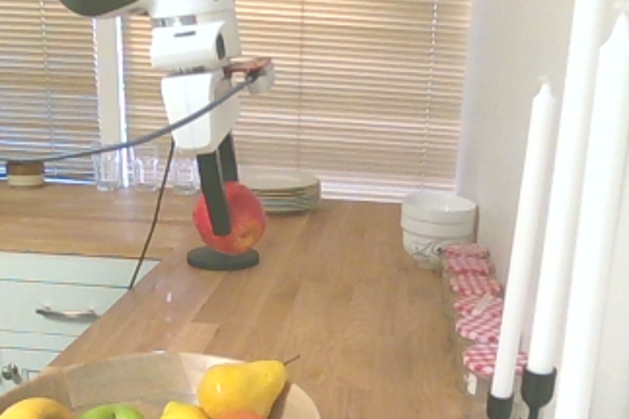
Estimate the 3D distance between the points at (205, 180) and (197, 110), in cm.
9.4
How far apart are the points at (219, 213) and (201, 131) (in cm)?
11.3
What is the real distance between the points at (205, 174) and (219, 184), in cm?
1.7
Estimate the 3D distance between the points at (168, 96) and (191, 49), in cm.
4.8
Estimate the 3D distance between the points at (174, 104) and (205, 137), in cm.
4.2
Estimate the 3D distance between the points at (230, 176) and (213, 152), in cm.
10.0
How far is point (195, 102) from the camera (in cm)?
71.4
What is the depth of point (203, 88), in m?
0.71
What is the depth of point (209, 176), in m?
0.79
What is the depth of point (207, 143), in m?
0.73
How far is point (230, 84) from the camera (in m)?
0.87
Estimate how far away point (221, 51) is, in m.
0.74
